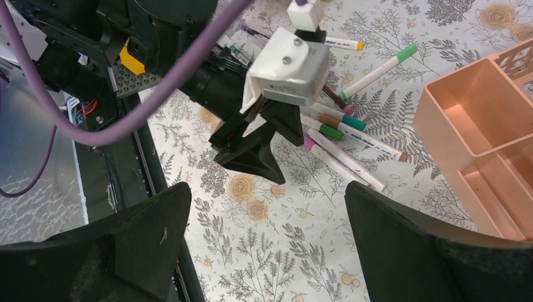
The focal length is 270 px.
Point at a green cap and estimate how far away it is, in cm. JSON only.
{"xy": [328, 131], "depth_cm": 36.7}
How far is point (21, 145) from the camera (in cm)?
59.3
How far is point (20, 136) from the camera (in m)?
0.604
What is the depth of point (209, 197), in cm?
40.1
